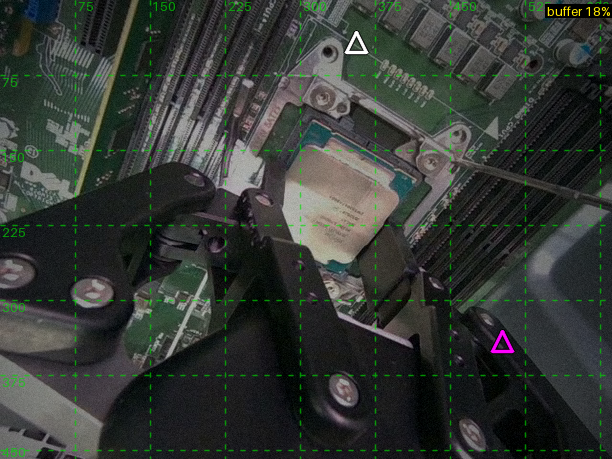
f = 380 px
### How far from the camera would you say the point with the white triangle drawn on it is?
about 12.5 centimetres

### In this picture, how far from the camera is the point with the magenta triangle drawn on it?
about 10.6 centimetres

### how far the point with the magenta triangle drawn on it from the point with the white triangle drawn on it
about 10.3 centimetres

